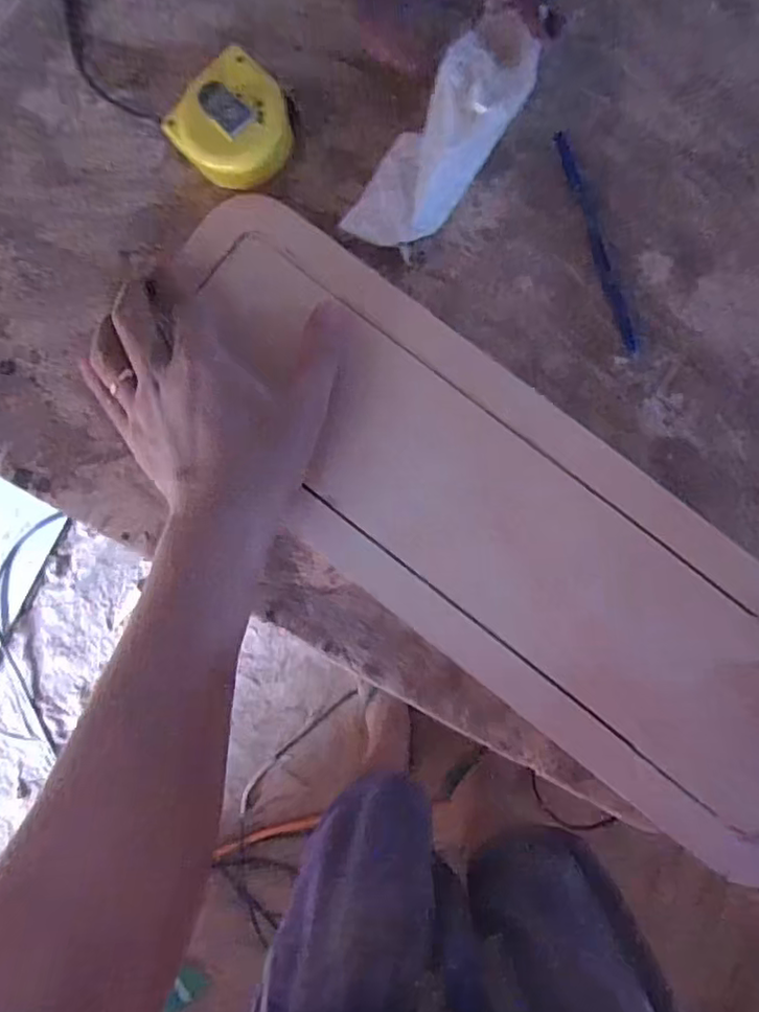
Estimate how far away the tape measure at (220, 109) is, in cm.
38.0
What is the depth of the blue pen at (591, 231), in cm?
37.5
